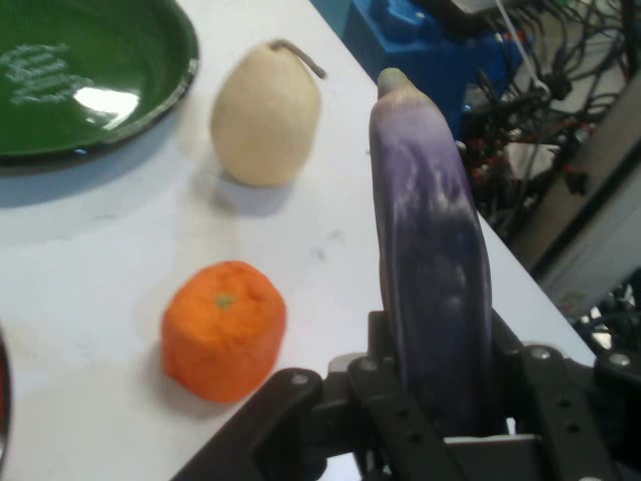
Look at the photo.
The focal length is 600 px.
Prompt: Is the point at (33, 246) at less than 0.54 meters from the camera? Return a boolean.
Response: true

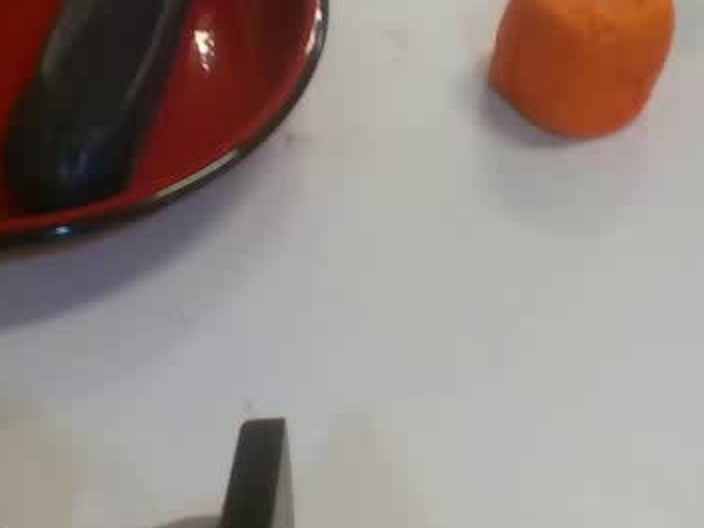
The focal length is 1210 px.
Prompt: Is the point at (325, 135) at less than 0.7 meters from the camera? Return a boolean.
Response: true

